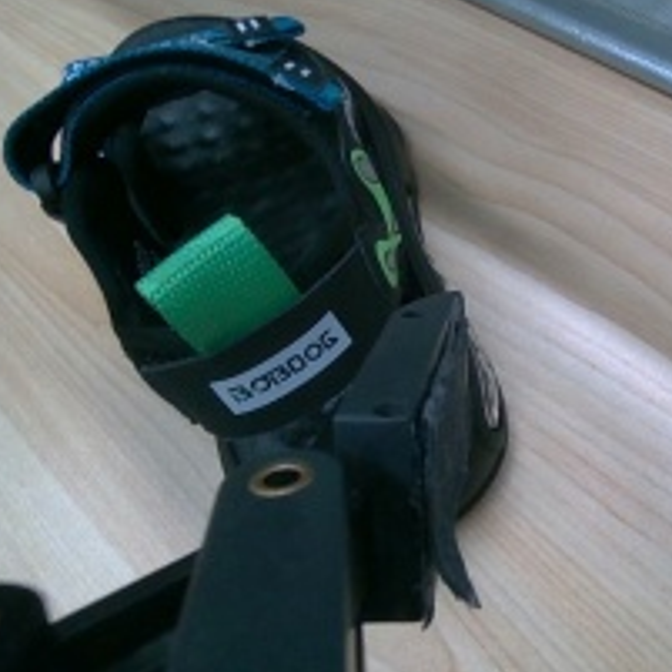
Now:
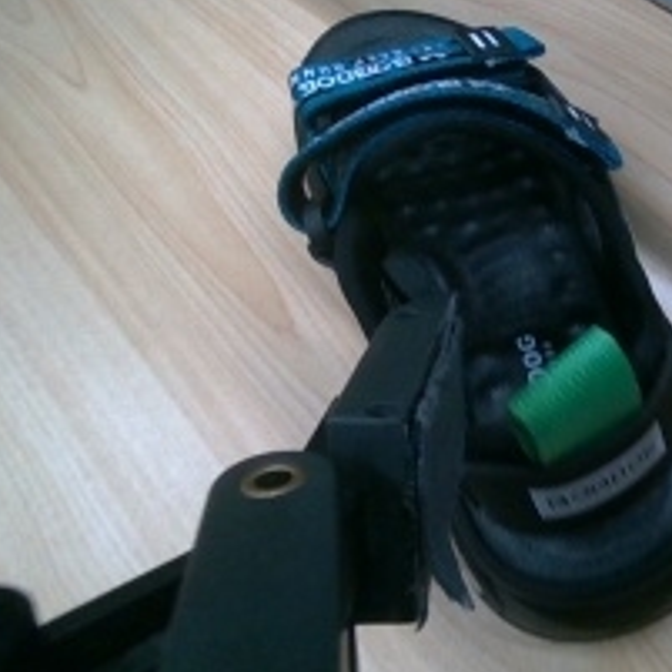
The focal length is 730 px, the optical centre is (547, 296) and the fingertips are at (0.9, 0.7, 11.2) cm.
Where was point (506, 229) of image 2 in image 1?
[294, 201]
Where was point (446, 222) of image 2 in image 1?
[240, 201]
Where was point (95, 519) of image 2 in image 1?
out of view
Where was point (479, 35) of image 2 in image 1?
[245, 22]
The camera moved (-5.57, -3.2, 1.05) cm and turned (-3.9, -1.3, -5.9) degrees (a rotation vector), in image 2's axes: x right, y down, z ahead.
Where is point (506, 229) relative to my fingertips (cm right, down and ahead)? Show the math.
In image 1: (294, 201)
Lens distortion: small
Corrected for the turn = (294, 201) rotated by (3.9, 1.3, 5.9) degrees = (323, 126)
Disparity in x = 323 − 506 = -183 px
Pixels from centre = 323 − 547 = -224 px
Depth = (focal length × move right − pixels from centre × move ahead) ÷ disparity = (730 × (-5.57) − (-224) × 1.05) ÷ (-183) = (-4066.1 − (-235.2)) ÷ (-183) = -3830.9 ÷ (-183) = 20.9 cm
Right of the camera = (x − centre x) × depth ÷ focal length = (506 − 547) × 20.9 ÷ 730 = -1.2 cm
Down from the camera = (y − centre y) × depth ÷ focal length = (229 − 296) × 20.9 ÷ 730 = -1.9 cm
From the fingertips = (right, down, depth) − fingertips = (-1.2, -1.9, 20.9) − (0.9, 0.7, 11.2) = (-2.1, -2.6, 9.7) cm
If I closed now, would that point be between the fingertips? no
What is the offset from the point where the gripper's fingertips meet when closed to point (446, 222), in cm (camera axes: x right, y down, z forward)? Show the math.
In image 1: (240, 201)
Lens distortion: small
Corrected for the turn = (240, 201) rotated by (3.9, 1.3, 5.9) degrees = (269, 121)
Disparity in x = 269 − 446 = -177 px
Pixels from centre = 269 − 547 = -278 px
Depth = (focal length × move right − pixels from centre × move ahead) ÷ disparity = (730 × (-5.57) − (-278) × 1.05) ÷ (-177) = (-4066.1 − (-291.9)) ÷ (-177) = -3774.2 ÷ (-177) = 21.3 cm
Right of the camera = (x − centre x) × depth ÷ focal length = (446 − 547) × 21.3 ÷ 730 = -2.9 cm
Down from the camera = (y − centre y) × depth ÷ focal length = (222 − 296) × 21.3 ÷ 730 = -2.2 cm
From the fingertips = (right, down, depth) − fingertips = (-2.9, -2.2, 21.3) − (0.9, 0.7, 11.2) = (-3.8, -2.9, 10.1) cm
If I closed now, would that point be between the fingertips? no
